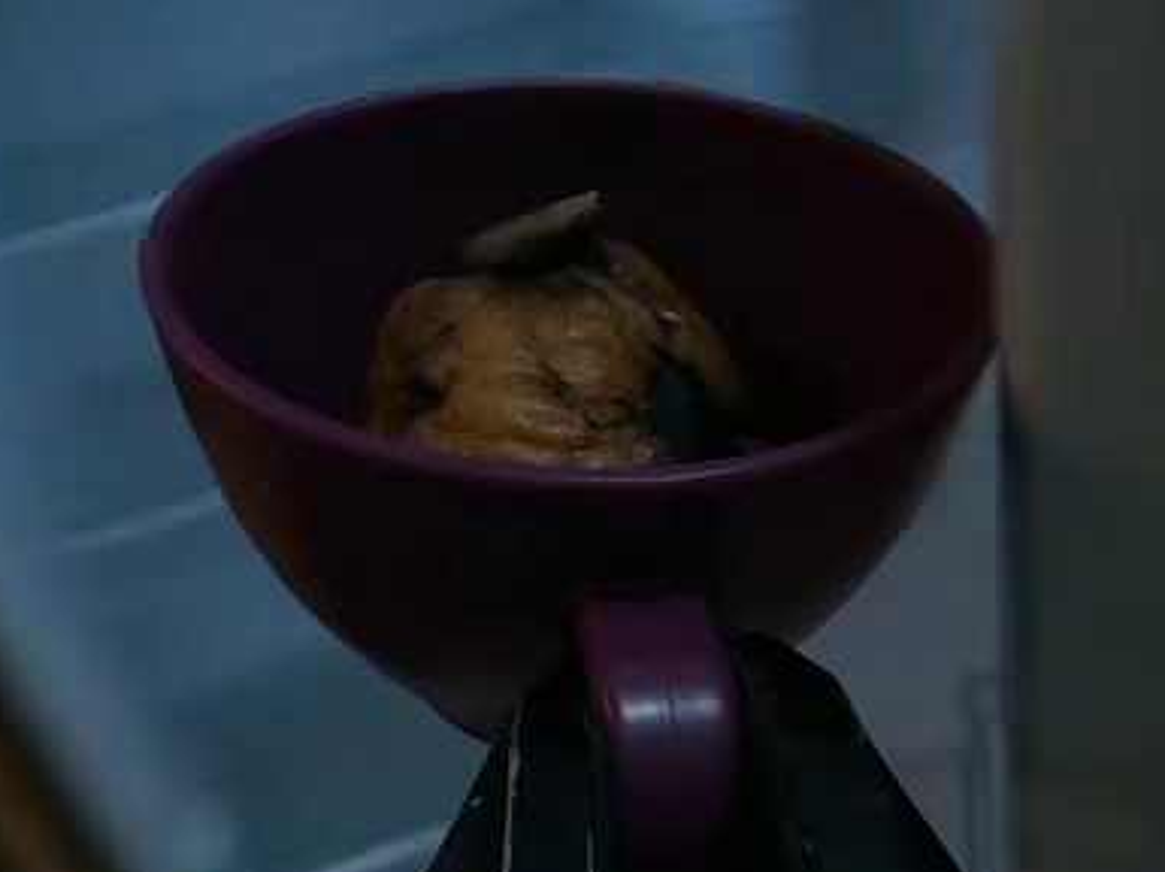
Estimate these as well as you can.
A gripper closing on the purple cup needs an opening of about 0.087 m.
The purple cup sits 0.107 m from the camera.
